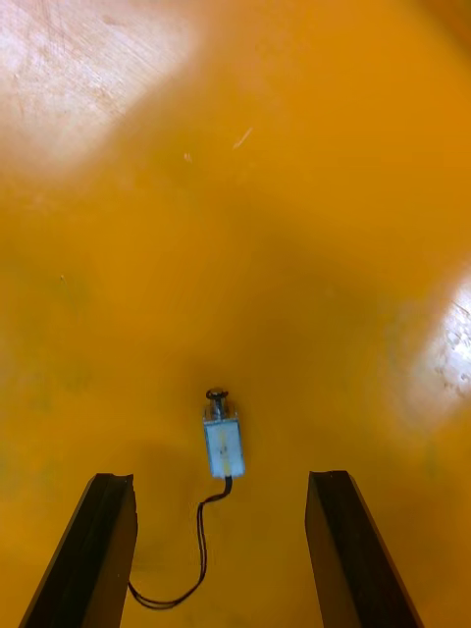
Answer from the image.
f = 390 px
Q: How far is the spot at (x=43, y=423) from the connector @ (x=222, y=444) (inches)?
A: ~2.2 in
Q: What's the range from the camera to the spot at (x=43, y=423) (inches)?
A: ~4.8 in
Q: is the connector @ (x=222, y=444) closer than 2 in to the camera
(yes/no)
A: no
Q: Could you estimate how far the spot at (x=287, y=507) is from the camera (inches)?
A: ~5.5 in
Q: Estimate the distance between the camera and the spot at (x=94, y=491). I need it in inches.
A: ~3.6 in
